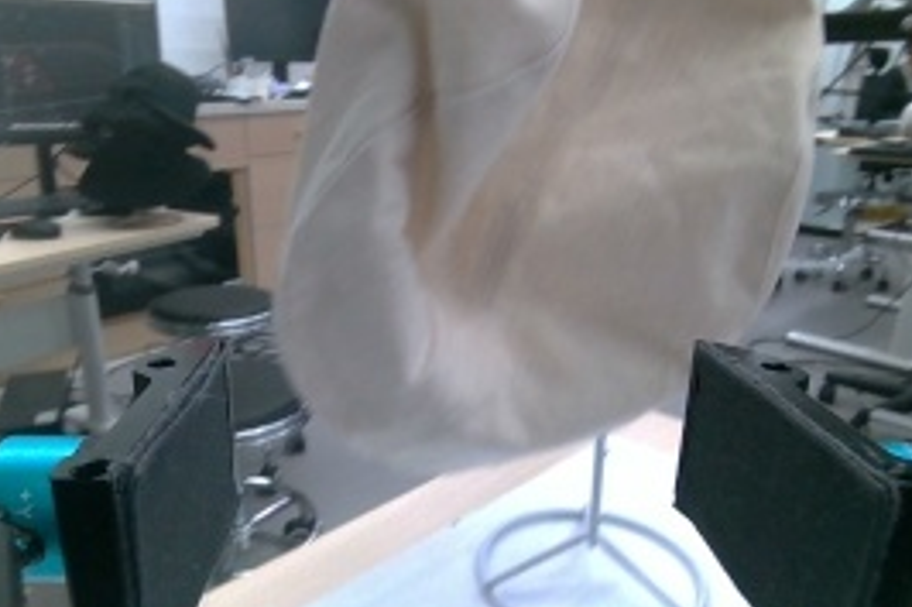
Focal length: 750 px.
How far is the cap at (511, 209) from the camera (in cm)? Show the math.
Real span ≈ 17.8 cm
Endpoints: (293, 209), (804, 209)
Apparent span = 804 - 293 = 511 px
Depth = focal length × real span / apparent span = 750 × 17.8 / 511 = 26.1 cm
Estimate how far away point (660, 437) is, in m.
0.67
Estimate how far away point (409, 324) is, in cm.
26.6
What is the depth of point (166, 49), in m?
2.93
